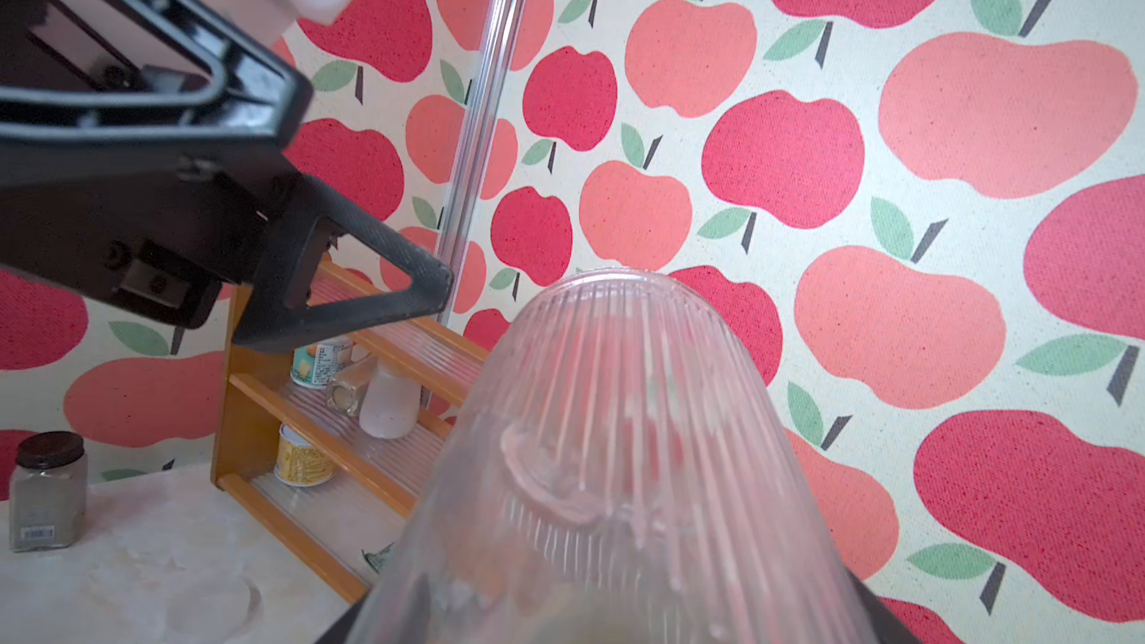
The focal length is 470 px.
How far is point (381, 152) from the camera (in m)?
0.734
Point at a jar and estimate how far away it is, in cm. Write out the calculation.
Pixel: (48, 482)
Endpoints: (48, 432), (48, 547)
Apparent span = 547 − 432 = 115 px
Physical span ≈ 11.1 cm
Depth = focal length × physical span ÷ apparent span = 470 × 11.1 ÷ 115 = 45.4 cm
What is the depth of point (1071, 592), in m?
0.410
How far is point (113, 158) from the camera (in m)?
0.083
